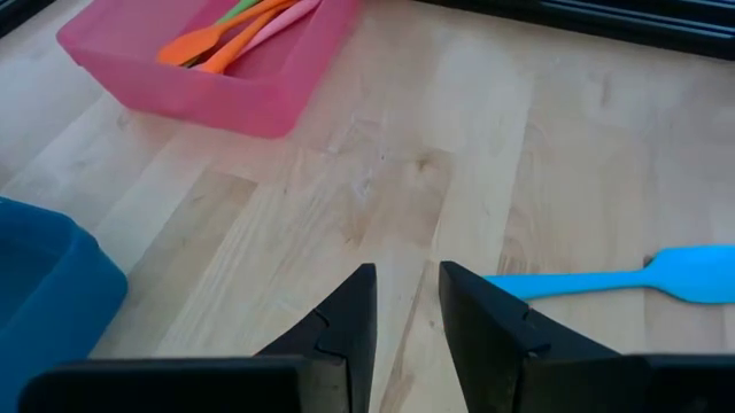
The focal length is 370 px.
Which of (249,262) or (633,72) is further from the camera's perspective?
(633,72)

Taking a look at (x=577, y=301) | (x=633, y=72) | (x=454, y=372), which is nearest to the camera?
(x=454, y=372)

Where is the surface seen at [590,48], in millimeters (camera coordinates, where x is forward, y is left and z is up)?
(375, -225, 165)

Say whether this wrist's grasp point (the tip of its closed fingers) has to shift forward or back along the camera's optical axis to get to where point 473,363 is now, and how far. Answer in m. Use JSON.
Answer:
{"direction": "back", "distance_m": 0.029}

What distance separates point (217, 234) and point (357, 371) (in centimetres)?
23.0

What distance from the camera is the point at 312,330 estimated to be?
66 millimetres

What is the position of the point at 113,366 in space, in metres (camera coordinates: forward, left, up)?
(0.036, 0.025, -0.015)

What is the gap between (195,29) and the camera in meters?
0.390

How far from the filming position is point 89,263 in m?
0.204

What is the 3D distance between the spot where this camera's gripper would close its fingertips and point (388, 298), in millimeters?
139

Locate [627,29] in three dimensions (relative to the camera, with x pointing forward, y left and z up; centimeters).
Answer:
(37.5, -26.2, 18.5)

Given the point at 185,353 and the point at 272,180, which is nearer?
the point at 185,353

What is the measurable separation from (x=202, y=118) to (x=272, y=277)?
0.524ft

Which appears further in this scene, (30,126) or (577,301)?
(30,126)

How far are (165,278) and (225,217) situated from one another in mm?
57

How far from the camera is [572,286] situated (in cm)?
23.9

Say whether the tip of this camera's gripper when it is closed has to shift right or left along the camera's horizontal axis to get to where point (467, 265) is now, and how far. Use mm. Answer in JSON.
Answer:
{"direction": "right", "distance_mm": 56}

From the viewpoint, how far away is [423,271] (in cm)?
25.2

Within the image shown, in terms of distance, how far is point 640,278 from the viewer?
0.242 m

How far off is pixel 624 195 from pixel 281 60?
0.325 m

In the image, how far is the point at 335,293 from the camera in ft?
0.273

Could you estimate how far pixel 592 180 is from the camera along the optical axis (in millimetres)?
289

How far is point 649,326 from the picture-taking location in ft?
0.756

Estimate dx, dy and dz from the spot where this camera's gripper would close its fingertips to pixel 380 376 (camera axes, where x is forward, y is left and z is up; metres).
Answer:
(0.109, 0.004, -0.079)

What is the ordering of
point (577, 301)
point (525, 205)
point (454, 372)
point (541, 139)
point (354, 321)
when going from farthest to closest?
1. point (541, 139)
2. point (525, 205)
3. point (577, 301)
4. point (454, 372)
5. point (354, 321)

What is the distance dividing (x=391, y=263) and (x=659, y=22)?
1.233 feet

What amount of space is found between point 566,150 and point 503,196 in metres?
0.075
